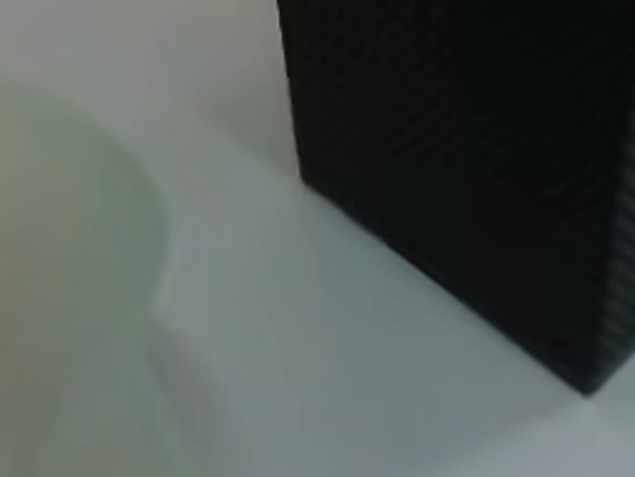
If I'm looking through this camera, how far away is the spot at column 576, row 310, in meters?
I'd say 0.246 m.
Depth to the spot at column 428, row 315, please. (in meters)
I'd say 0.277 m.
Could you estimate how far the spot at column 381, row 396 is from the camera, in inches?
10.6 in.
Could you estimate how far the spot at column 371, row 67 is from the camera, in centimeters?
I'd estimate 24.2 cm.
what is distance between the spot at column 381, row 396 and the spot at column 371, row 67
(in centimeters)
Roughly 6.1 cm in a straight line.
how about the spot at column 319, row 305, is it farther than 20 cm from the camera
yep
